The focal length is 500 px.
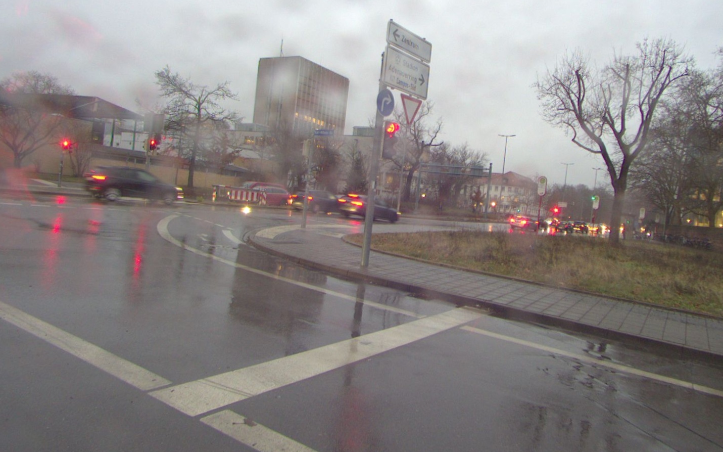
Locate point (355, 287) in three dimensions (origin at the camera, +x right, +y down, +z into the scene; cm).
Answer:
(-10, 108, 918)

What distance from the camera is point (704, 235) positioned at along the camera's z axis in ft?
157

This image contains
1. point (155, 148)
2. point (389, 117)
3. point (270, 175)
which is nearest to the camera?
point (389, 117)

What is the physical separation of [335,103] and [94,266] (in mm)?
5689

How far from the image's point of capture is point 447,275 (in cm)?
1100

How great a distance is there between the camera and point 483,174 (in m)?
67.9

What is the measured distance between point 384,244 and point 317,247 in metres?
2.34

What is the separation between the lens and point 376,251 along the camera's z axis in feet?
45.2

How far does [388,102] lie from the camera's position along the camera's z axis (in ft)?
36.2

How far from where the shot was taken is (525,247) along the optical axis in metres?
16.3

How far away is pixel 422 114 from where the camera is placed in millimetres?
11623

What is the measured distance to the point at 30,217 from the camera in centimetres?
1343

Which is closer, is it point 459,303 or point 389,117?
point 459,303

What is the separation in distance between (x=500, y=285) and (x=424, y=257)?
9.23ft

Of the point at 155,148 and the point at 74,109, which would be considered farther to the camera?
the point at 74,109

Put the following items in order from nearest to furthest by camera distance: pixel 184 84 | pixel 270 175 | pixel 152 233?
pixel 152 233 < pixel 184 84 < pixel 270 175

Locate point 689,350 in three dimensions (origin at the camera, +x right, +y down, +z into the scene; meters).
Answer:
(4.67, 1.70, 6.92)

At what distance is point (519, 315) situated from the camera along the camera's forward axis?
8286 mm

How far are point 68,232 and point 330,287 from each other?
6599mm

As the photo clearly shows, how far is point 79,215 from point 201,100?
44.1m

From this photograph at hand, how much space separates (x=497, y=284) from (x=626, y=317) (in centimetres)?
265

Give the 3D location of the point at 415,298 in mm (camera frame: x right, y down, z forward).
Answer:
(984, 1244, 8967)
